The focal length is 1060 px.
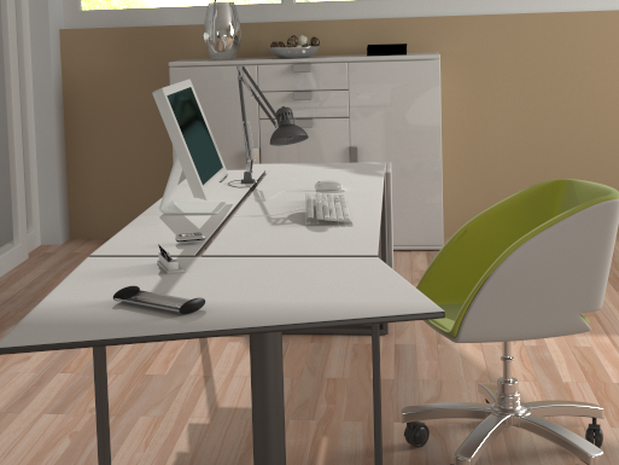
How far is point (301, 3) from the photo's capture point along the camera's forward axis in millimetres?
6278

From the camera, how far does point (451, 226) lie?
6.39m

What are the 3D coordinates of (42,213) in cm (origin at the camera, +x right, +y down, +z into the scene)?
(-162, -11, 638)

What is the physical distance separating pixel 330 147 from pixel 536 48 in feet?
4.37

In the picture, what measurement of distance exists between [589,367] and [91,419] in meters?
1.84

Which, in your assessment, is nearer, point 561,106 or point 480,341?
point 480,341

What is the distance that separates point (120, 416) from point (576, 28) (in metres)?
3.70

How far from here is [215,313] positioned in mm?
2369

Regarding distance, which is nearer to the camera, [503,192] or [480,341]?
[480,341]

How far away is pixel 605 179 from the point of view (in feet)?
20.5

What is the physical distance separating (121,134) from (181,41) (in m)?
0.69

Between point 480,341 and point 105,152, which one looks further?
point 105,152

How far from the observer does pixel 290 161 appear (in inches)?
236

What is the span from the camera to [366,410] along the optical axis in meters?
3.72

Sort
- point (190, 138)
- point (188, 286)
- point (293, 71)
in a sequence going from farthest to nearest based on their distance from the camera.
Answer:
1. point (293, 71)
2. point (190, 138)
3. point (188, 286)

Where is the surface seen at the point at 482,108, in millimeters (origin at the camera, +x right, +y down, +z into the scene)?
(1003, -727, 6230)

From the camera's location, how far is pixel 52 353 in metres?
4.36

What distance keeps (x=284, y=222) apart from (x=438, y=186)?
2.74 metres

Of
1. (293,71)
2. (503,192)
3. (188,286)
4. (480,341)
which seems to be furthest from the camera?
(503,192)

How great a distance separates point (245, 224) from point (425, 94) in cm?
275

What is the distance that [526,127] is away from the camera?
6232 millimetres

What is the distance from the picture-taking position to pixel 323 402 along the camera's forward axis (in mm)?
3789

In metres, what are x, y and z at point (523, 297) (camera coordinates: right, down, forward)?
(0.59, 0.18, 3.04)
